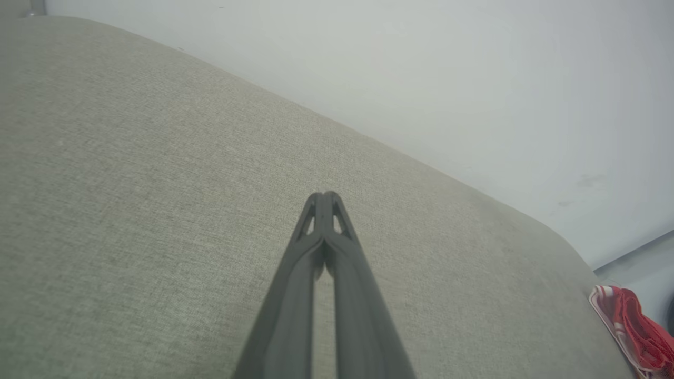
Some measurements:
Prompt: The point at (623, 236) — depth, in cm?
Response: Maybe 89 cm.

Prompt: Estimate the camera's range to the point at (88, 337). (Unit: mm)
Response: Around 125 mm.

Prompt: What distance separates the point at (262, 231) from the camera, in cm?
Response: The point at (262, 231) sits about 21 cm away.

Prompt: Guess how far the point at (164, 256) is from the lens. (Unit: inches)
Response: Around 7 in.

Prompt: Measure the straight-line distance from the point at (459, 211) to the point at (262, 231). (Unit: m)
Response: I'd say 0.31 m.

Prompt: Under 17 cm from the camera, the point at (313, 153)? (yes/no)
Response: no

